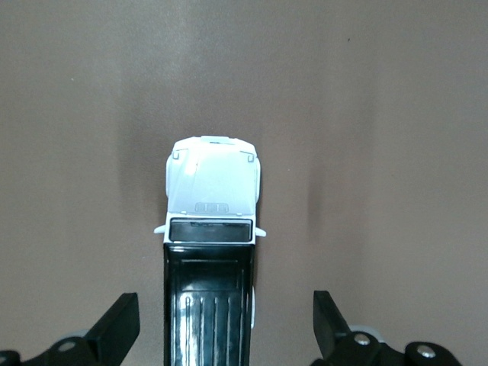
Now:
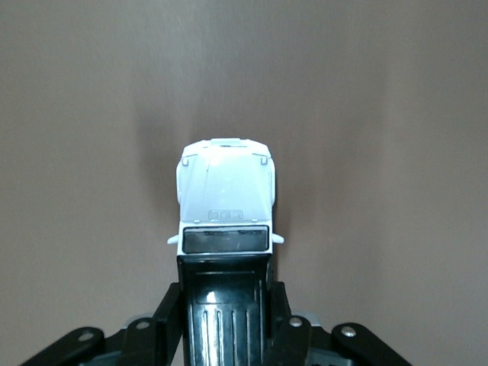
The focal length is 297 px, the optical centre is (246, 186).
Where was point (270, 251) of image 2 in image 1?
moved
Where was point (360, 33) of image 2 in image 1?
[328, 279]
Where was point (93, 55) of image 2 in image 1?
[103, 304]
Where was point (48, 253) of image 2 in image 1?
out of view
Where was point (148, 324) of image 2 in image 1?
on the gripper
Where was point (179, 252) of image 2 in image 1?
moved
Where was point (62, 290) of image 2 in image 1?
out of view
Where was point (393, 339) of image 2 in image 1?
out of view
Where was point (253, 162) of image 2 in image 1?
moved
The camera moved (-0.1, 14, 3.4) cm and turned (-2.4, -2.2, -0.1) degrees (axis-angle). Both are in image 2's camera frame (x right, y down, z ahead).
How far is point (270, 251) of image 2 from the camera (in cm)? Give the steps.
In image 1: it moved, so can't triangulate
Depth ≈ 14.1 cm
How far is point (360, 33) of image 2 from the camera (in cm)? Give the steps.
In image 1: (328, 279)
Lens distortion: small
With the camera's turn undone = (328, 279) rotated by (2.4, 2.2, 0.1) degrees = (339, 267)
Shift in y = 267 − 33 = 234 px
Pixels from centre = 267 − 186 = 81 px
Depth = (focal length × move down − pixels from centre × move ahead) / shift = (297 × 14 − 81 × 3.4) / 234 = (4158 − 275.4) / 234 = 3882.6 / 234 = 16.6 cm
